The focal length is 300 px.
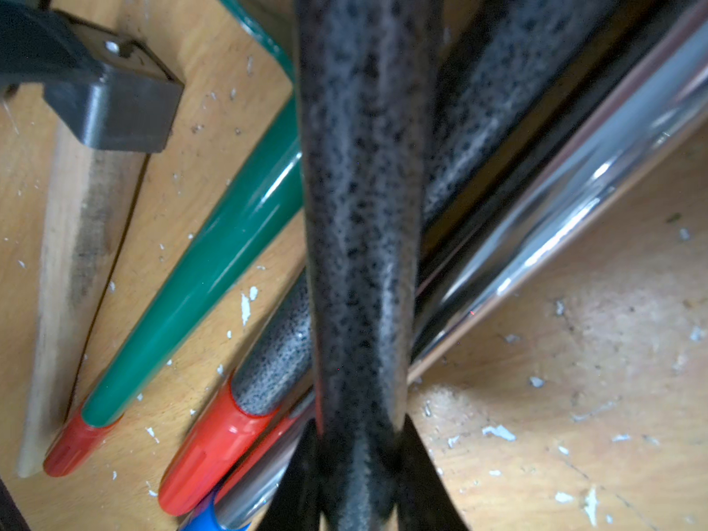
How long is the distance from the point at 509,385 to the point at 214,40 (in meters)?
0.153

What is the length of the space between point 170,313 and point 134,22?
113 millimetres

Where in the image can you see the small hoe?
[355, 207]

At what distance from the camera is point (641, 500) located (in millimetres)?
91

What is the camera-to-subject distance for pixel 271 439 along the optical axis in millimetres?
122

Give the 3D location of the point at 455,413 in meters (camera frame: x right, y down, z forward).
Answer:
(0.036, 0.049, 0.107)

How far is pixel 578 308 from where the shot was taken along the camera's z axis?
3.32 inches

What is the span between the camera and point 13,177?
188 millimetres

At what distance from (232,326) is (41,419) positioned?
20.1 centimetres

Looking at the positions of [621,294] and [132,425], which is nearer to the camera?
[621,294]

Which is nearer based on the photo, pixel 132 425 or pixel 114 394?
pixel 114 394

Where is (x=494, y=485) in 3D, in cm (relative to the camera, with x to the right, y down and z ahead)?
(5.0, 7.4, 10.8)

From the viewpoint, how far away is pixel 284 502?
64 millimetres

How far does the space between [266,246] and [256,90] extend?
5.3 centimetres

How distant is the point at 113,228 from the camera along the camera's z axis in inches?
5.47

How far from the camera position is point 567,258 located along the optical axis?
0.271 feet

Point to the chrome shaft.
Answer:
(563, 193)

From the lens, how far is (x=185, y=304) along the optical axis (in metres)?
0.122

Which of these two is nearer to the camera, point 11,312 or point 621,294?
point 621,294
